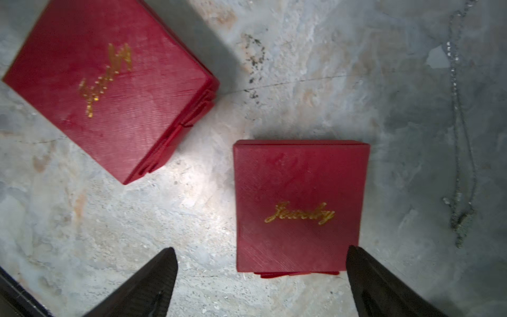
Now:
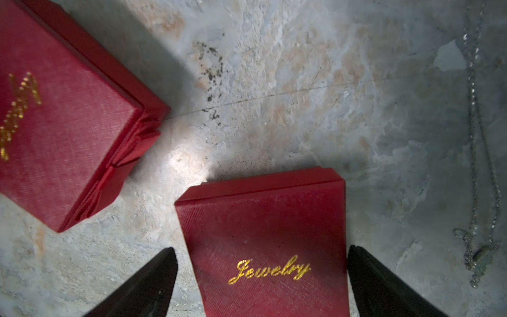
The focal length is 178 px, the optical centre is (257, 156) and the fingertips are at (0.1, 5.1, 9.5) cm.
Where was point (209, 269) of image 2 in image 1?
[252, 206]
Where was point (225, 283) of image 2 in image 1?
[263, 220]
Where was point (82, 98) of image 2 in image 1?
[165, 67]
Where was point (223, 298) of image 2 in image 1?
[258, 235]
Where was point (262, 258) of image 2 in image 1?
[297, 202]
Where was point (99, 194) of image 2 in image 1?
[163, 151]
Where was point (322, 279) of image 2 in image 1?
[341, 227]
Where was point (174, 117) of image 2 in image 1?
[219, 95]
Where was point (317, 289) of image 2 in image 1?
[335, 236]
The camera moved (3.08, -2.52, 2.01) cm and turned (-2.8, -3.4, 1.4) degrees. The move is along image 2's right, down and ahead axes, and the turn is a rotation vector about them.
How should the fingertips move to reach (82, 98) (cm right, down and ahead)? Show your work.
In image 1: (165, 67)
Lens distortion: small
Without the rotation = (165, 67) rotated by (2.8, 3.4, -1.4) degrees = (174, 61)
Disparity in x = 174 - 82 = 92 px
Pixels from centre = 174 - 257 = -83 px
Depth = (focal length * move right - pixels from centre * move ahead) / disparity = (178 * 3.08 - (-83) * 2.01) / 92 = (548.24 - (-166.83)) / 92 = 715.07 / 92 = 7.8 cm
Right of the camera = (x - centre x) * depth / focal length = (82 - 257) * 7.8 / 178 = -7.7 cm
Down from the camera = (y - centre y) * depth / focal length = (98 - 156) * 7.8 / 178 = -2.5 cm
Offset = (right, down, depth) - fingertips = (-7.7, -2.5, 7.8) - (0.1, 5.1, 9.5) = (-7.8, -7.6, -1.7) cm
Would the fingertips close on that exact spot? no
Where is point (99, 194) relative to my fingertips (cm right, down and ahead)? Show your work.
In image 1: (163, 151)
Lens distortion: small
Without the rotation = (163, 151) rotated by (2.8, 3.4, -1.4) degrees = (176, 145)
Disparity in x = 176 - 99 = 77 px
Pixels from centre = 176 - 257 = -81 px
Depth = (focal length * move right - pixels from centre * move ahead) / disparity = (178 * 3.08 - (-81) * 2.01) / 77 = (548.24 - (-162.81)) / 77 = 711.05 / 77 = 9.2 cm
Right of the camera ~ -8.3 cm
Down from the camera ~ 1.8 cm
Offset = (right, down, depth) - fingertips = (-8.3, 1.8, 9.2) - (0.1, 5.1, 9.5) = (-8.4, -3.3, -0.3) cm
Would the fingertips close on that exact spot? no
